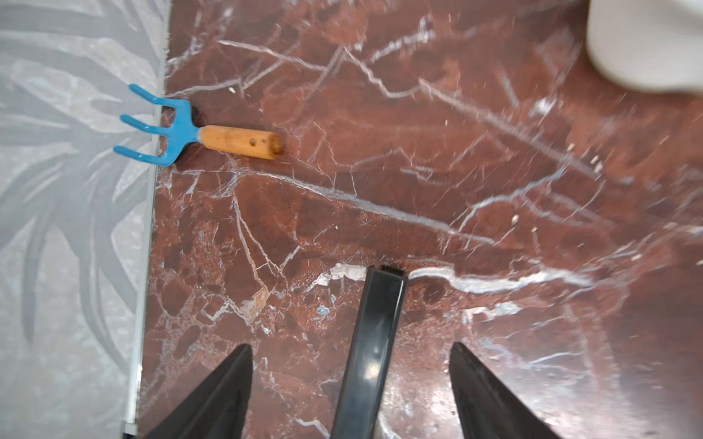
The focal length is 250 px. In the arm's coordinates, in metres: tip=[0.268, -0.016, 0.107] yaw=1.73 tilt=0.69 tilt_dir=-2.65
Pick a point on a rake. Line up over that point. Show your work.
Rake: at (178, 129)
Spot straight below the gripper: (376, 321)
Gap right in the image ≈ -0.211 m
Gap up in the image ≈ 0.167 m
Image right, in the arm's axes = (cos(yaw), sin(yaw)) = (cos(1.73), sin(1.73)) = (-0.159, 0.987)
Image up, in the arm's axes = (-sin(yaw), cos(yaw)) = (-0.987, -0.159)
Move = gap right * image right + gap up * image up = -0.211 * (-0.159, 0.987) + 0.167 * (-0.987, -0.159) = (-0.131, -0.235) m
Goal = tip + move = (0.268, -0.016) + (-0.131, -0.235) = (0.137, -0.251) m
Distance to move = sqrt((-0.131)^2 + (-0.235)^2) = 0.269 m
Lined up to begin with (within 0.02 m)? 0.269 >= 0.02, so no
